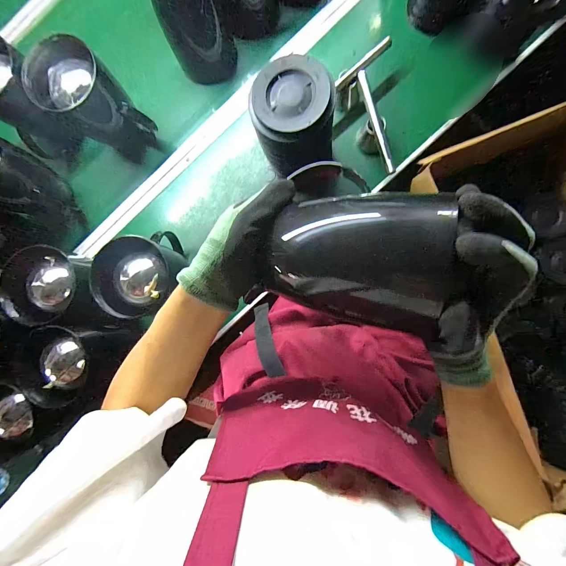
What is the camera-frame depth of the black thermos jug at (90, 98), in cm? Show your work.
Edge pixels: (36, 45), (141, 164)
True size across the line of sight ≈ 31.4 cm
Size in the image = √((141 - 36)² + (164 - 45)²) = 159 px
Focal length ≈ 280 px
Distance from the camera = focal length × true size / size in the image = 280 × 31.4 / 159 = 55.3 cm
